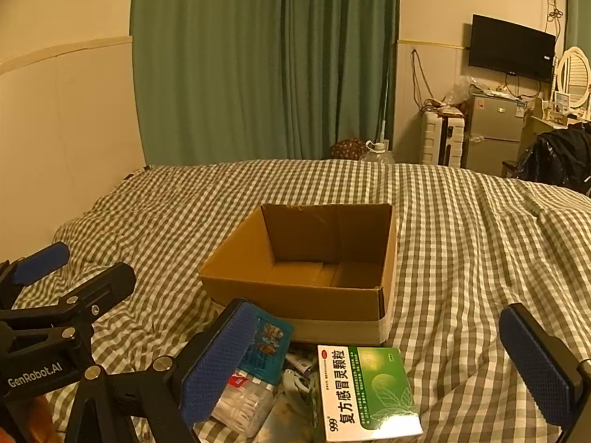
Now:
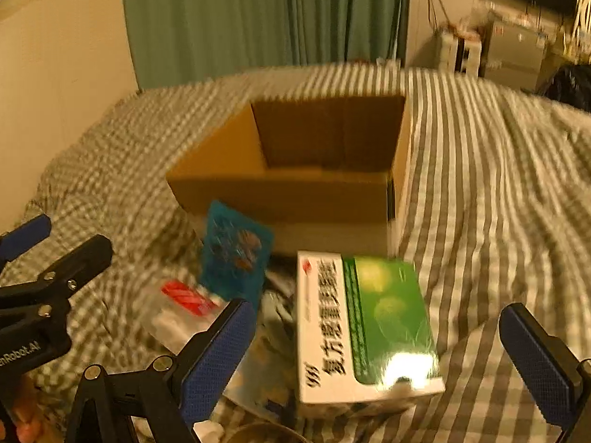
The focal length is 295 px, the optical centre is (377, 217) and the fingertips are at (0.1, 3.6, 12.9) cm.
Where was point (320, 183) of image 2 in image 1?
[326, 290]
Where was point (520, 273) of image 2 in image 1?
[485, 349]
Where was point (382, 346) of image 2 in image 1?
[378, 406]
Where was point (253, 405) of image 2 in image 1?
out of view
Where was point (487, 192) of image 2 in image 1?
[461, 283]
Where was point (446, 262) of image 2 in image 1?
[426, 344]
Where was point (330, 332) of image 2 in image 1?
[343, 397]
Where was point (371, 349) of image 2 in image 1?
[371, 407]
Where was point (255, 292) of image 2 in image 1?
[277, 370]
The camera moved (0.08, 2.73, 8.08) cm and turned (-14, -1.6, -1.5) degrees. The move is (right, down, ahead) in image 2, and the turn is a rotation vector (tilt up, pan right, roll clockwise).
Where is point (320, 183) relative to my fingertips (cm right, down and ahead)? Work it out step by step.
In image 1: (326, 290)
Lens distortion: too large to triangulate
Depth ≈ 20.4 cm
Right of the camera ≈ -4.1 cm
Down from the camera ≈ -2.4 cm
From the fingertips = (right, down, depth) - fingertips = (-4.1, -2.4, 20.4) - (0.1, 3.6, 12.9) = (-4.2, -6.0, 7.5) cm
If I closed now, would that point be between the fingertips? no
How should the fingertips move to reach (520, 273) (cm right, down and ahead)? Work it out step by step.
In image 1: (485, 349)
Lens distortion: noticeable, but triangulation still works here
Without the rotation = (485, 349) rotated by (14, 1.6, 1.5) degrees = (484, 273)
Shift in x = 484 - 520 = -36 px
Pixels from centre = 484 - 377 = 107 px
Depth = (focal length × move right - pixels from centre × move ahead) / shift = (295 × 0.08 - 107 × 8.08) / (-36) = (23.6 - 864.56) / (-36) = -840.96 / (-36) = 23.4 cm
Right of the camera ≈ 12.5 cm
Down from the camera ≈ 4.9 cm
From the fingertips = (right, down, depth) - fingertips = (12.5, 4.9, 23.4) - (0.1, 3.6, 12.9) = (12.4, 1.3, 10.5) cm
If I closed now, would that point be between the fingertips? no
